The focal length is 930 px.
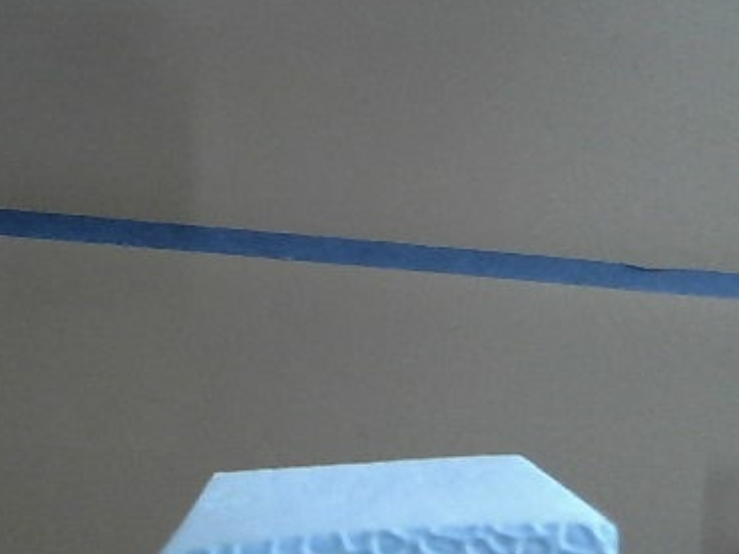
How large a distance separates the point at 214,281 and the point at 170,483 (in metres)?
0.07

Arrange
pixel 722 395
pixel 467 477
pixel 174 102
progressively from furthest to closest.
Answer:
pixel 722 395 > pixel 174 102 > pixel 467 477

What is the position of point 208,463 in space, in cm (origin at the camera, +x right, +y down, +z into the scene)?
(-5.9, 6.8, 34.1)

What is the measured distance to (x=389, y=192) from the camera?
34.4 centimetres

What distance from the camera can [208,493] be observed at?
0.16 m

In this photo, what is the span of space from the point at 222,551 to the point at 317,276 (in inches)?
8.27

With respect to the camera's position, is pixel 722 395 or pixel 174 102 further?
pixel 722 395

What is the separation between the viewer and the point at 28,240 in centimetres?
33.2

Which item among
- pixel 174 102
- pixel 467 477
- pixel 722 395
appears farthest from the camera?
pixel 722 395

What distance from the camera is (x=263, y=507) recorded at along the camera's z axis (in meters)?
0.15

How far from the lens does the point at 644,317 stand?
0.35 metres

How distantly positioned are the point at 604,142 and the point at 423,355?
4.14 inches

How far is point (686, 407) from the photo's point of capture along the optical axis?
357mm

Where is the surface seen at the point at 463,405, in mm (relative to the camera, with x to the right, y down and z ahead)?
(34, 47, 349)

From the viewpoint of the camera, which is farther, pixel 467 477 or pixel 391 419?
pixel 391 419

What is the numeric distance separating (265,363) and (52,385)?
7.8 cm

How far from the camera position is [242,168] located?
0.34 metres

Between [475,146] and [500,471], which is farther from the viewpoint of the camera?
[475,146]

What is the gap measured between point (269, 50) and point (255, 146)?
0.118 feet

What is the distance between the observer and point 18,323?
0.33 metres

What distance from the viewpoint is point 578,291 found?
352 mm

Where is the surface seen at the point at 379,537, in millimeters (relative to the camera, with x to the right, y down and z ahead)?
(1, 38, 139)

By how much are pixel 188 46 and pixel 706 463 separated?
0.25 metres
